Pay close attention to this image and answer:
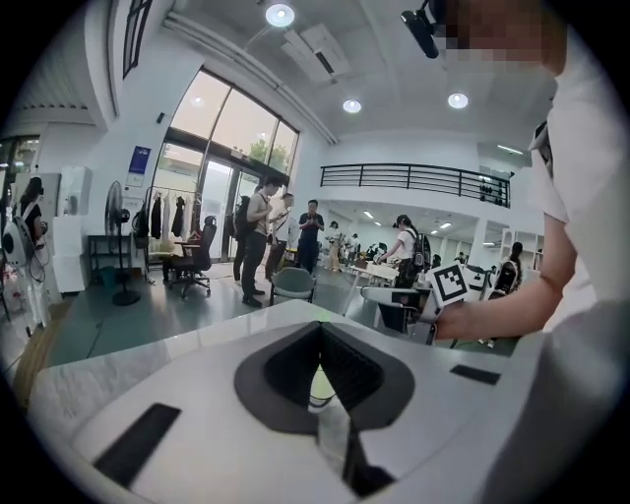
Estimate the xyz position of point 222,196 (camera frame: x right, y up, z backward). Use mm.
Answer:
(-2291, 1290, -3086)

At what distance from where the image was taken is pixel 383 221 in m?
6.01

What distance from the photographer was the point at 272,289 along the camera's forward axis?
5.216 feet

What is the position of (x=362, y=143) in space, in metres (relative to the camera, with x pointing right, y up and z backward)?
(1.604, 3.966, -4.706)

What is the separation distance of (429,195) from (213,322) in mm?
5566

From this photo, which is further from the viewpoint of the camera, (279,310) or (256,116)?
(256,116)

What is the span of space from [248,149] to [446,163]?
573.8 cm

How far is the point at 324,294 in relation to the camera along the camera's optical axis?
3.03m

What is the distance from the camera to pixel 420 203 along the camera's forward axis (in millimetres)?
3808

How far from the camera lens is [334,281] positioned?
397.0 centimetres

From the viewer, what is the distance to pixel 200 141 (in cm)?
221.4

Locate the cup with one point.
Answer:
(320,385)

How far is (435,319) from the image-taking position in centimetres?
19.9

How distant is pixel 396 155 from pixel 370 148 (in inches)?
38.29

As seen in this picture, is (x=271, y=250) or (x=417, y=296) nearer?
(x=417, y=296)

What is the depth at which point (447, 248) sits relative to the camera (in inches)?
209.96

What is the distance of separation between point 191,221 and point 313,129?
5.08m
